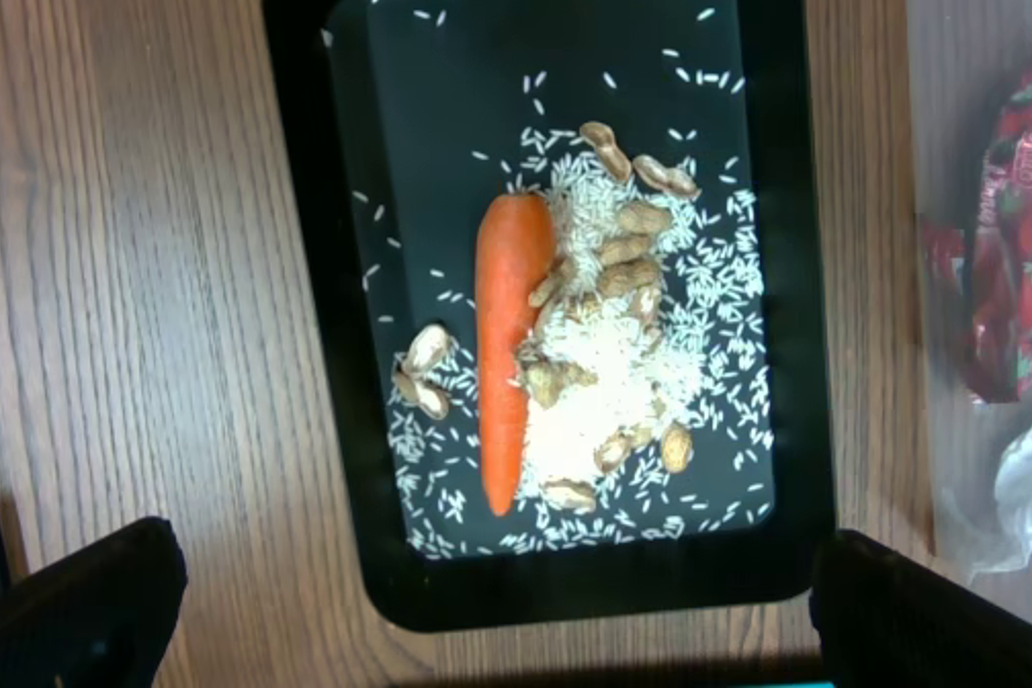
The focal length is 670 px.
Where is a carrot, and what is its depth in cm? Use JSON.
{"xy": [519, 244], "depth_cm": 25.5}
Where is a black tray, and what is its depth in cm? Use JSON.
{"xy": [746, 566], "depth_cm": 29.5}
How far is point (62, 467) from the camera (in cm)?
31.1
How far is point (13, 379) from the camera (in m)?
0.30
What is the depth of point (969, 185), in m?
0.26
